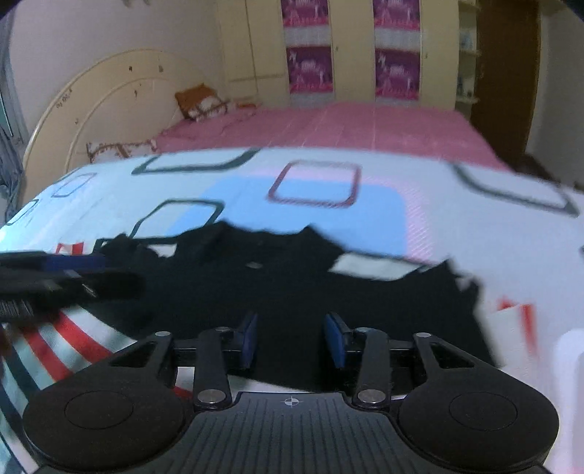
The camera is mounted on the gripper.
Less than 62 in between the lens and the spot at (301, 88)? Nope
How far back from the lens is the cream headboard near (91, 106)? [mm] Maybe 894 mm.
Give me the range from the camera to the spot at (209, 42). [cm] Around 168.3 cm.
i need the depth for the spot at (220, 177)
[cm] 39.3 cm.
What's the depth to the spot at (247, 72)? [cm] I'd say 205.2 cm.
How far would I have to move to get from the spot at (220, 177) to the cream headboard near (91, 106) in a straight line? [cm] ~117.3 cm
